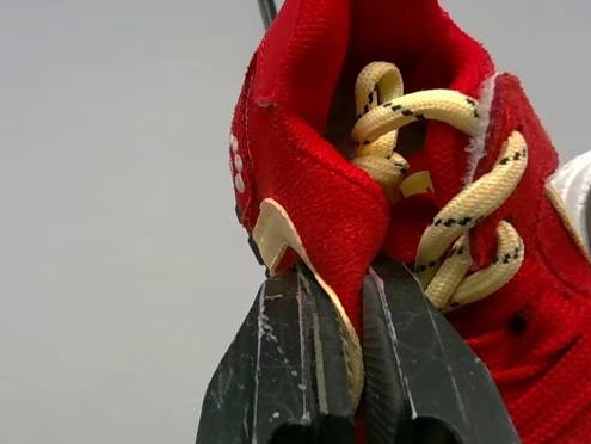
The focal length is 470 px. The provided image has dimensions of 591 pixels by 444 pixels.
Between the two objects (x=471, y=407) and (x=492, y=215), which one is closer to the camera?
(x=471, y=407)

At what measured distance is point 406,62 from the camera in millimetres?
100

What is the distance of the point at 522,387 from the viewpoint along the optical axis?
86 millimetres

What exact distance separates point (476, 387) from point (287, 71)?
0.196 ft

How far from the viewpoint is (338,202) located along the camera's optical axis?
3.13 inches

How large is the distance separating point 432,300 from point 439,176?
0.076 ft

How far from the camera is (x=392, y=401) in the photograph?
0.208 feet

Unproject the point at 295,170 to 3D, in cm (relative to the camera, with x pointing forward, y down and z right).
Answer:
(8.5, -0.9, 0.0)

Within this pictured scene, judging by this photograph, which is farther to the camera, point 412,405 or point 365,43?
point 365,43

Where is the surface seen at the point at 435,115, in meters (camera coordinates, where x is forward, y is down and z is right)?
(0.086, -0.019, 0.025)

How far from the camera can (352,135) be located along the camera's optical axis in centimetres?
9.6

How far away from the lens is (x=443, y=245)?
0.085 m

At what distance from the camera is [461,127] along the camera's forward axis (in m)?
0.086

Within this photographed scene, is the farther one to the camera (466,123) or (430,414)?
(466,123)

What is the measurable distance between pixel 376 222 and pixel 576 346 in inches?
1.80

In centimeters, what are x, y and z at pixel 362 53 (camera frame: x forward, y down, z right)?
(9.7, -3.4, 1.4)

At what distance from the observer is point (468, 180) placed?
3.39 inches

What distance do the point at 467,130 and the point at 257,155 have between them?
1.56 inches

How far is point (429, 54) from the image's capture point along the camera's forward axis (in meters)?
0.098

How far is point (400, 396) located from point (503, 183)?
0.042 m

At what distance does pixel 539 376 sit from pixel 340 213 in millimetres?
49
